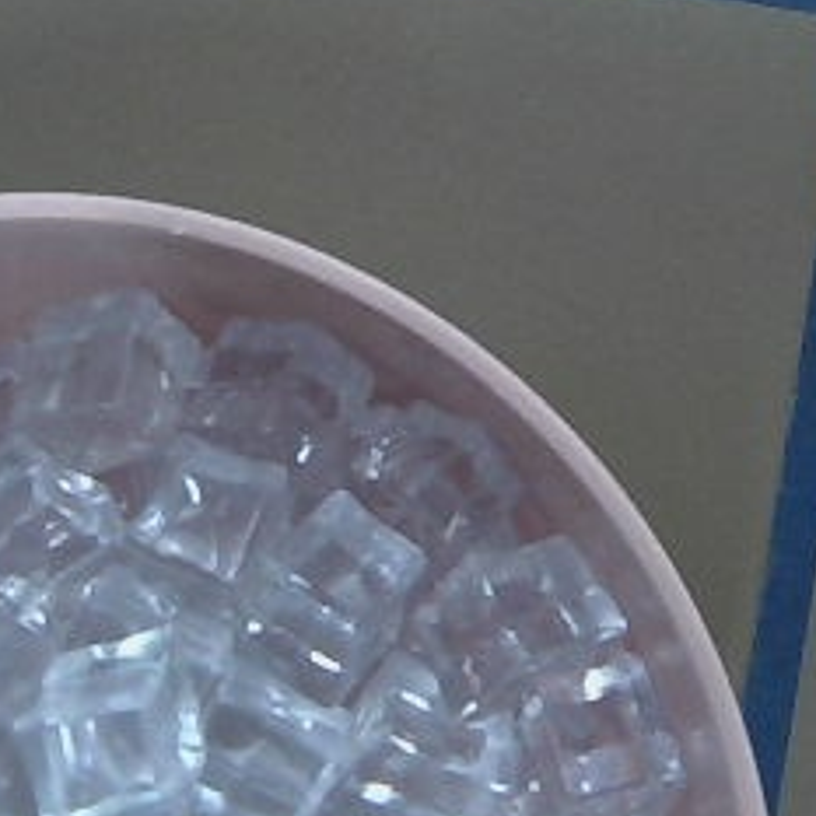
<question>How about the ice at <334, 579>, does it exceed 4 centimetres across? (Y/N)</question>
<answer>N</answer>
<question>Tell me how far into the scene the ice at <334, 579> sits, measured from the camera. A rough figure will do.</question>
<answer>27 centimetres</answer>
